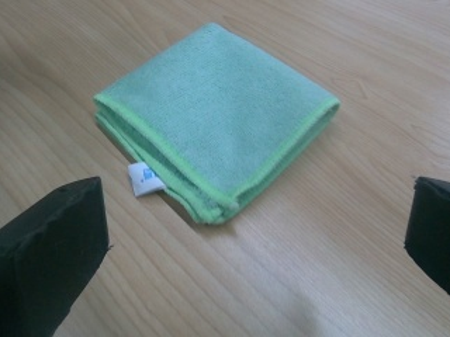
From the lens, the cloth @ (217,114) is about 19 cm away.
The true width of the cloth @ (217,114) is 13 cm.
